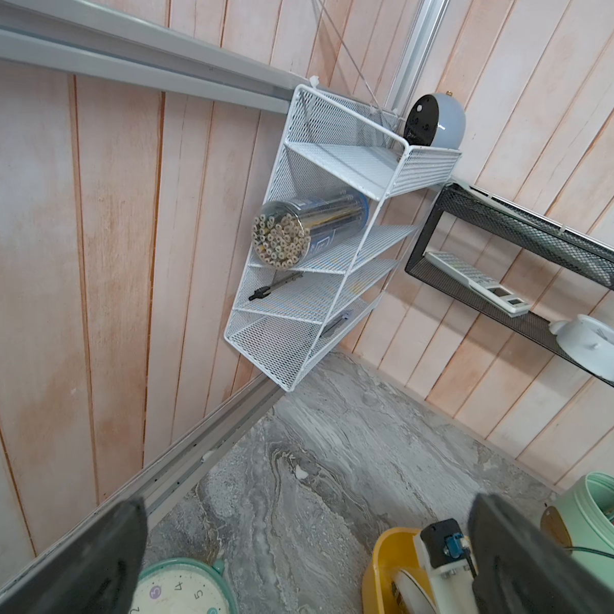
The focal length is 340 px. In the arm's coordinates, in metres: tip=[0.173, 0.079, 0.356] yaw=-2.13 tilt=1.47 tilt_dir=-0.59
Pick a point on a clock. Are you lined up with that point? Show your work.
Clock: at (178, 587)
Spot straight below the gripper: below the image
Offset right in the image ≈ -0.038 m
Offset up in the image ≈ 0.091 m
Image right, in the arm's axes = (cos(yaw), sin(yaw)) = (cos(-2.13), sin(-2.13)) = (-0.531, -0.848)
Image up, in the arm's axes = (-sin(yaw), cos(yaw)) = (0.848, -0.531)
Move = offset right · image right + offset up · image up = -0.038 · (-0.531, -0.848) + 0.091 · (0.848, -0.531) = (0.097, -0.016) m
Goal = tip + move = (0.173, 0.079) + (0.097, -0.016) = (0.270, 0.063) m
Distance to move = √(0.097² + (-0.016)²) = 0.098 m
Lined up (within 0.02 m)? 0.098 ≥ 0.02, so no
